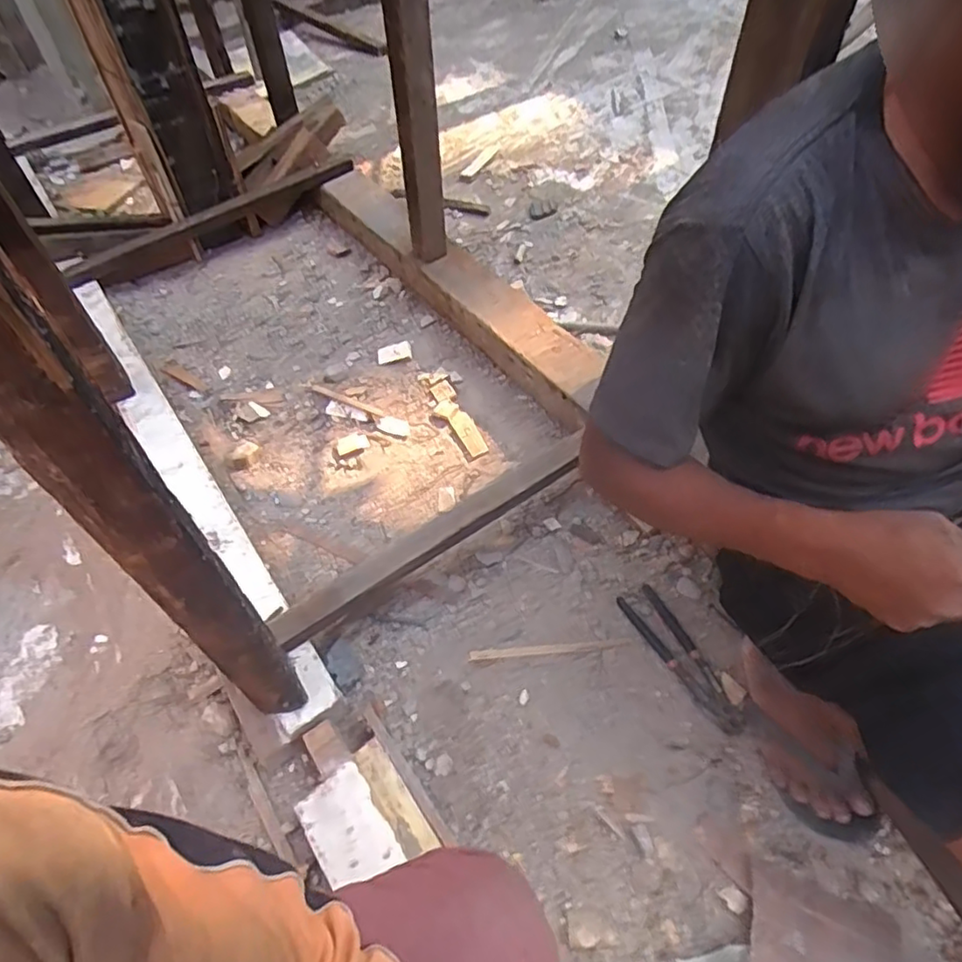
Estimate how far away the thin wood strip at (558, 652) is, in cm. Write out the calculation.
Edges: (468, 657), (630, 643)
True size ≈ 22.6 cm
Size in pixels = √((630 − 468)² + (657 − 643)²) = 163 px
Focal length ≈ 620 px
Distance from the camera = focal length × true size ÷ size in pixels = 620 × 22.6 ÷ 163 = 86.0 cm
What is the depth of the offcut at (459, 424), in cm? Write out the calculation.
Edges: (431, 383), (478, 457)
True size ≈ 15.9 cm
Size in pixels = √((478 − 431)² + (457 − 383)²) = 88 px
Distance from the camera = focal length × true size ÷ size in pixels = 620 × 15.9 ÷ 88 = 112.0 cm
